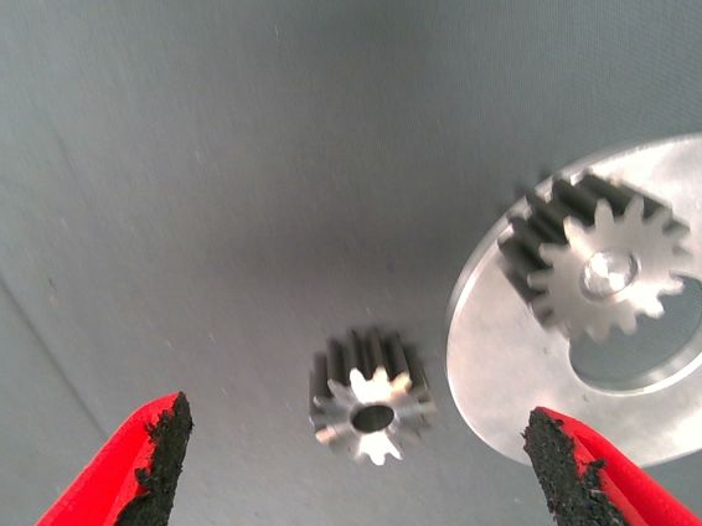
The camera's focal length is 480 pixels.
Test: the loose gear @ [373, 413] width greater than 0.077 m? Format: JSON
Answer: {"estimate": false}
please estimate depth for the seated gear @ [602, 268]
(in meters) Format: JSON
Answer: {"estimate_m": 0.12}
If you stretched a string from the loose gear @ [373, 413] straight to the seated gear @ [602, 268], how long would it be (meters)? Format: JSON
Answer: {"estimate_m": 0.08}
Quick one: depth of the disc @ [505, 374] (meters)? Format: JSON
Answer: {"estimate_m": 0.17}
